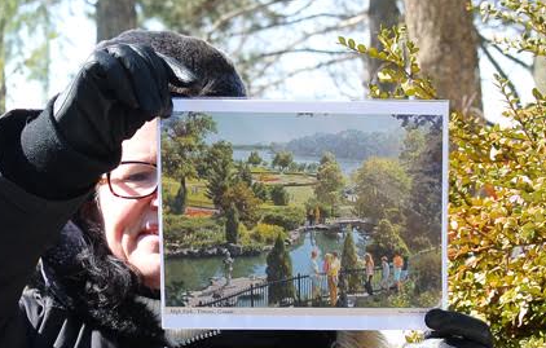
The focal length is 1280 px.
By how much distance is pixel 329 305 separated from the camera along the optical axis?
1.98 meters

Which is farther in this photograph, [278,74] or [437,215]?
[278,74]

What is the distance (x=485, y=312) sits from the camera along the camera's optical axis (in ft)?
10.8

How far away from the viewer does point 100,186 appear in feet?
7.17

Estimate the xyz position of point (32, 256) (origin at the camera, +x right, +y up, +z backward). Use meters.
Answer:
(-0.35, -0.12, -1.84)

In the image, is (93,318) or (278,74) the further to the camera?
(278,74)

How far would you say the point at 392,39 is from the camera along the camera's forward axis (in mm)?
3264

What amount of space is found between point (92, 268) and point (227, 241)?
262mm

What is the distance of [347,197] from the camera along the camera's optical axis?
202cm

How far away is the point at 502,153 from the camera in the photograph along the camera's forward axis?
3.32 metres

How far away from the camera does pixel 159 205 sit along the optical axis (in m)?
1.97

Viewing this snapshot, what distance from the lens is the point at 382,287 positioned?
196 cm

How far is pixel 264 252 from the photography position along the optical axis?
2006mm

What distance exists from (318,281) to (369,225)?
12 cm

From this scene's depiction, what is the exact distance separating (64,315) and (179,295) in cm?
30

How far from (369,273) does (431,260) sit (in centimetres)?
10

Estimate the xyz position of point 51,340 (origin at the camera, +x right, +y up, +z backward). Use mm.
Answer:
(-373, -281, -2130)

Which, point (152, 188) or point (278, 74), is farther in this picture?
point (278, 74)

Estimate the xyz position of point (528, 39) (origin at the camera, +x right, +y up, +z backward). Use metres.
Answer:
(0.66, 0.35, -3.46)

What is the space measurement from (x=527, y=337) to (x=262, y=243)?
1.47 metres

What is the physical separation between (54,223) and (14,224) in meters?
0.06
